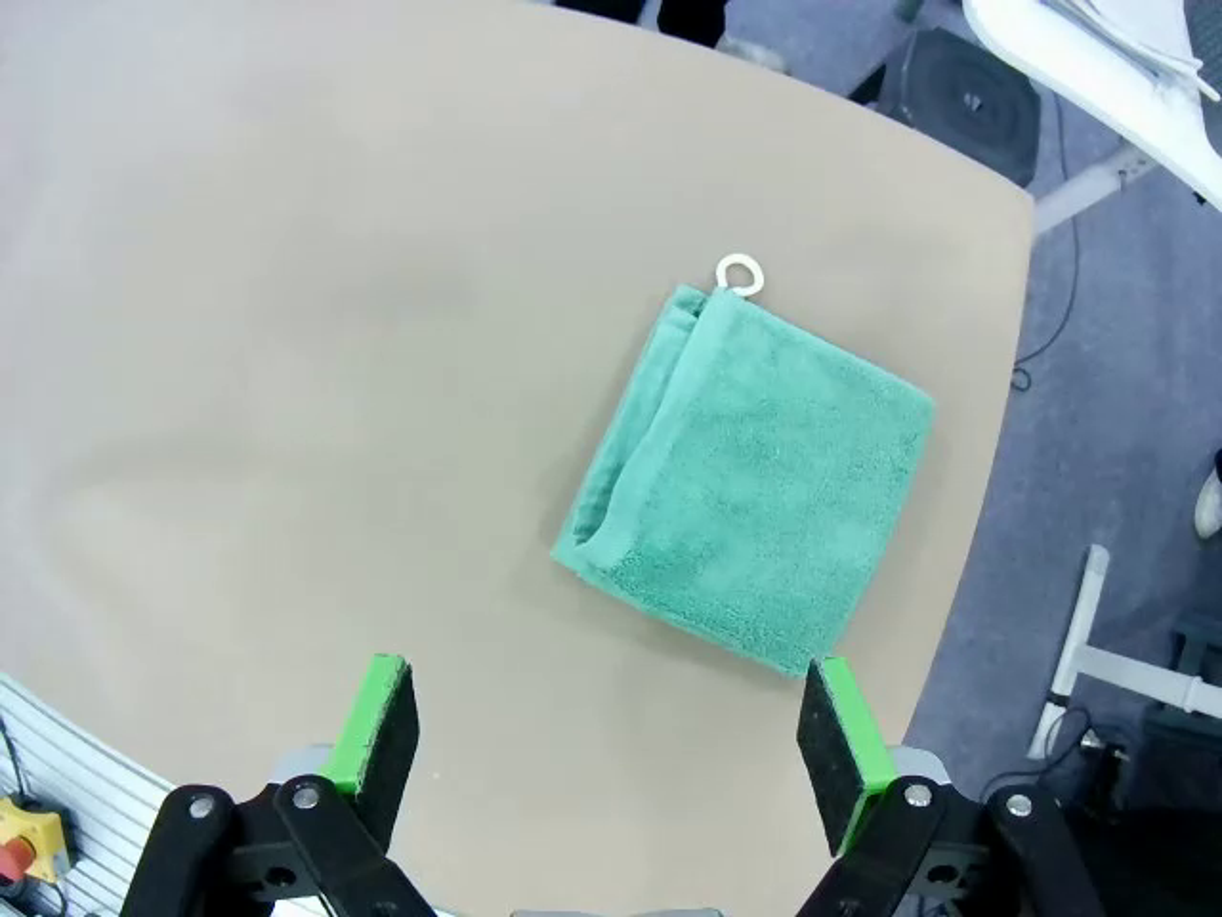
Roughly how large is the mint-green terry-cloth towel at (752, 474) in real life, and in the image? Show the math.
Physical span: about 18.2 cm
Edges: (682, 627), (816, 337)
Apparent span = sqrt((816 - 682)^2 + (627 - 337)^2) = 319 px
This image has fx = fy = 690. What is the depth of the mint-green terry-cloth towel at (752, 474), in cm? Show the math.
Distance from the camera = focal length * physical span / apparent span = 690 * 18.2 / 319 = 39.4 cm
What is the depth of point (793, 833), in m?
0.392
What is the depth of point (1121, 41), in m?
0.429
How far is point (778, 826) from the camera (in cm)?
39.2
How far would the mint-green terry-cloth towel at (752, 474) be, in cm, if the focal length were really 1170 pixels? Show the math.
Distance from the camera = focal length * physical span / apparent span = 1170 * 18.2 / 319 = 66.8 cm
